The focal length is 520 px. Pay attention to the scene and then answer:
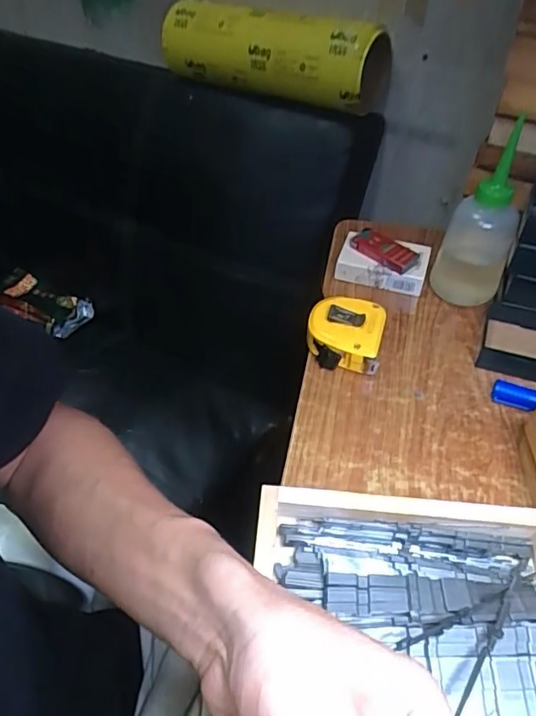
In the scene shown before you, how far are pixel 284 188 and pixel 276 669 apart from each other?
73.8 cm

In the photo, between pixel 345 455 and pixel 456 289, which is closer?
pixel 345 455

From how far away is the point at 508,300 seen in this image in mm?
494

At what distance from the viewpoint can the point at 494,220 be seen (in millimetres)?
471

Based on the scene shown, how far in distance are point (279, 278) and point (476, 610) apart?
0.656 m

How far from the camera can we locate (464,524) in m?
0.346

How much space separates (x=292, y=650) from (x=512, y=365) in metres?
0.347

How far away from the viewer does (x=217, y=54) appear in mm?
770

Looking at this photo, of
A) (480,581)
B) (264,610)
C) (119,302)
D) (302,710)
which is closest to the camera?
(302,710)

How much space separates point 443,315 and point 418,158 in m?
0.322

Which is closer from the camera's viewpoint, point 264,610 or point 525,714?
point 264,610

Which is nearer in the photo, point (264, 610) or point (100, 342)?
point (264, 610)

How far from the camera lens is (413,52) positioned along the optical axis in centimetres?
70.0

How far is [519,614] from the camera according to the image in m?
0.309

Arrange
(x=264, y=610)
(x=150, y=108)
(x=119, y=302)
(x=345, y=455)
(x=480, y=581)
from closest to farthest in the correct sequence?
(x=264, y=610), (x=480, y=581), (x=345, y=455), (x=150, y=108), (x=119, y=302)

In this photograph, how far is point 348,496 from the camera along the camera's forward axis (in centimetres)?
35.0

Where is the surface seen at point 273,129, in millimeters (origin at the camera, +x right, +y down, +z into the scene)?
(8, -342, 800)

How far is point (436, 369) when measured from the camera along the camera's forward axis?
47.3 centimetres

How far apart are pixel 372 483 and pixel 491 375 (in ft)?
0.535

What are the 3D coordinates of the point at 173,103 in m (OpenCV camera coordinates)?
(-0.153, -0.412, 0.863)

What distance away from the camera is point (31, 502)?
1.113 feet

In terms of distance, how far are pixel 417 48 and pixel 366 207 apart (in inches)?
7.96

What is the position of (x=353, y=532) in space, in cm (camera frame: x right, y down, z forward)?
(5.8, 11.9, 35.0)
